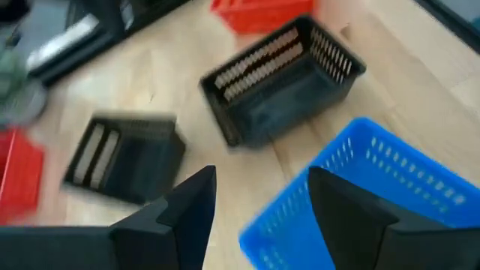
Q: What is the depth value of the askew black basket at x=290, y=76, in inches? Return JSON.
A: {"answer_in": 12.4}
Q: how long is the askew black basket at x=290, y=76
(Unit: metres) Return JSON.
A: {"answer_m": 0.152}
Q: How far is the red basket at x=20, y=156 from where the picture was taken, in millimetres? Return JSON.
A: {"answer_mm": 403}
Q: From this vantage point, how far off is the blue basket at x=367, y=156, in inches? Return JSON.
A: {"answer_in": 9.2}
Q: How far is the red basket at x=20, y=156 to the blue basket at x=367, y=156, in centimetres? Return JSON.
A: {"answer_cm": 52.2}
